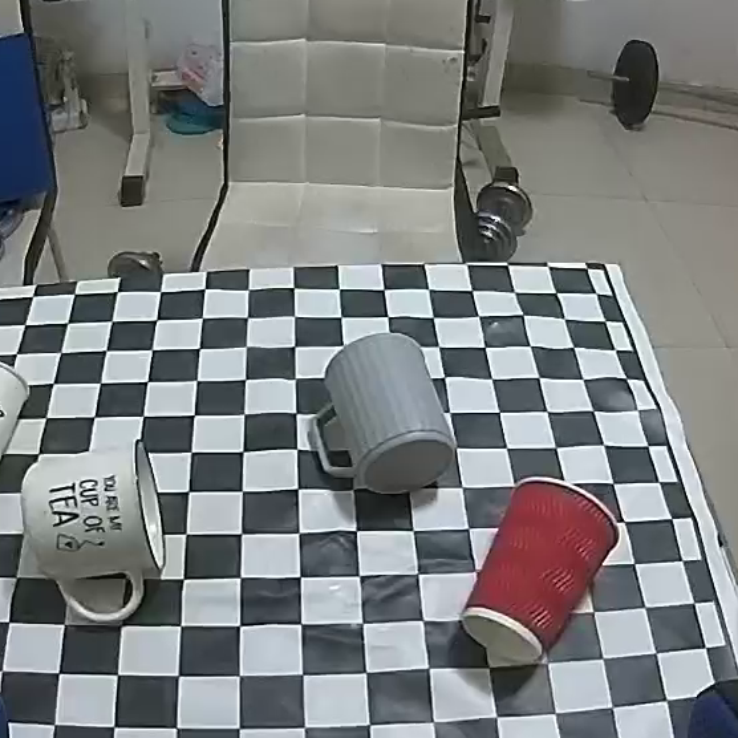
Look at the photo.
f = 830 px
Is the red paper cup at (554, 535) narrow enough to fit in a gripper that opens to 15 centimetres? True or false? True.
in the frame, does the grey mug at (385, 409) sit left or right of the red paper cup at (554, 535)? Left.
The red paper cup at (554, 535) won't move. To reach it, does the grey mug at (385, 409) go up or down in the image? Down.
